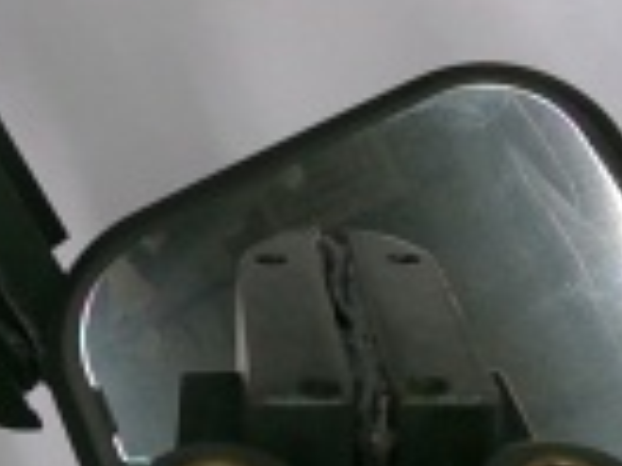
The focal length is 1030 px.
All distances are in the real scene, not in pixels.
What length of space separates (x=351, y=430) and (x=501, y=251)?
0.052m

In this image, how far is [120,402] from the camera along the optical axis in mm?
118

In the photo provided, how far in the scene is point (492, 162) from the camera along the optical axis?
0.129m

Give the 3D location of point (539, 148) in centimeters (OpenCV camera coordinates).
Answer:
(2.8, -1.0, 12.9)

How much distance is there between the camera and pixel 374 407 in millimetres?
80

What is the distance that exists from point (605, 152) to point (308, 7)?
12.4 cm

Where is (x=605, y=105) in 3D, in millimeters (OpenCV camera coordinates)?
(62, -27, 222)

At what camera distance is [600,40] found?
0.228 m

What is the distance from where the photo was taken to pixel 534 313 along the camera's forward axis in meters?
0.118

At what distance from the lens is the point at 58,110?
23.4 cm

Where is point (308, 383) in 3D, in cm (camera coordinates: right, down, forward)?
(0.0, 1.2, 7.9)

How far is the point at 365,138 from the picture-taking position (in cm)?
12.6

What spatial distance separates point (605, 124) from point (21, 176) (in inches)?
3.00

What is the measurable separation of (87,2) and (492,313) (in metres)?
0.164

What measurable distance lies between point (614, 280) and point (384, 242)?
3.6 cm

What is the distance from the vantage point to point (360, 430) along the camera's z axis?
0.078 m

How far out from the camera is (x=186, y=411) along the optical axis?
8.6 cm

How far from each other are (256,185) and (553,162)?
0.121ft
